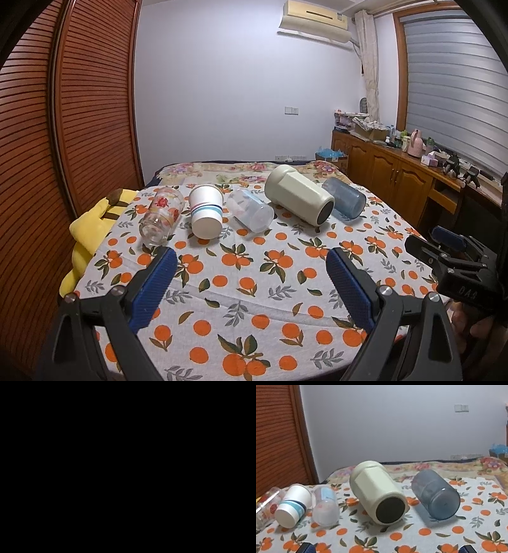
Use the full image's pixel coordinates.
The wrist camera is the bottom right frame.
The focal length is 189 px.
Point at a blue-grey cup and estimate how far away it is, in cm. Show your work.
Position in the image: (435, 493)
Endpoints: (421, 504), (450, 484)
Size in the image = sqrt((450 - 421)^2 + (504 - 484)^2) = 35 px
Real size: about 6.2 cm
Depth = focal length * real size / size in the image = 189 * 6.2 / 35 = 33.5 cm
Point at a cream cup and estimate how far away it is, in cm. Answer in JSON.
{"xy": [380, 497], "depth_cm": 29.9}
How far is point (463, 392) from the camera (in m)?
1.821
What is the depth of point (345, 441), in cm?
228.9
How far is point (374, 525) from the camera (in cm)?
33.7
